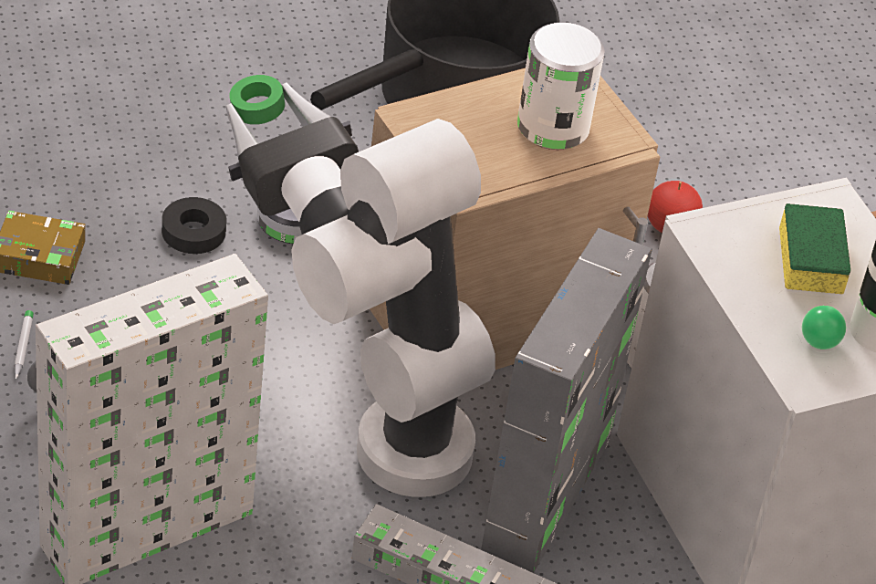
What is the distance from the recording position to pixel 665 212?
274.5cm

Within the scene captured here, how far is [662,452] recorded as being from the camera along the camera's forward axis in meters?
2.46

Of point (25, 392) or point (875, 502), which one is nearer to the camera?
point (875, 502)

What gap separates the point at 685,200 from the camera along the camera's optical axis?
2.75 meters

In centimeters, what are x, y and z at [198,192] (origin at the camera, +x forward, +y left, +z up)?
(275.5, 26.7, 11.0)

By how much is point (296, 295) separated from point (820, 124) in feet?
2.31

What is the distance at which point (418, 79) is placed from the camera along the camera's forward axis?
9.239ft

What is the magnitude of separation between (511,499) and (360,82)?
0.58 metres

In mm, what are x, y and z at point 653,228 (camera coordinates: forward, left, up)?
(2789, -244, 72)

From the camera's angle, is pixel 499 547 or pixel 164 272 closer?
pixel 499 547

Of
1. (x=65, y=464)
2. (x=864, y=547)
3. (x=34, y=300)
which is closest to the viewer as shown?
(x=65, y=464)

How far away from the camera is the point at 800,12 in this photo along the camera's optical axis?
3100 mm

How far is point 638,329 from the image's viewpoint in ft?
8.48

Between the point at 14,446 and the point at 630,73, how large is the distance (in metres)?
0.93

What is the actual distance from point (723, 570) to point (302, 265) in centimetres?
50.2

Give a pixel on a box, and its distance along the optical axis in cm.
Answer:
[40,246], 263.0 cm

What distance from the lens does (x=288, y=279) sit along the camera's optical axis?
267.2 centimetres

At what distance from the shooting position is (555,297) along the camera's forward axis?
7.519ft
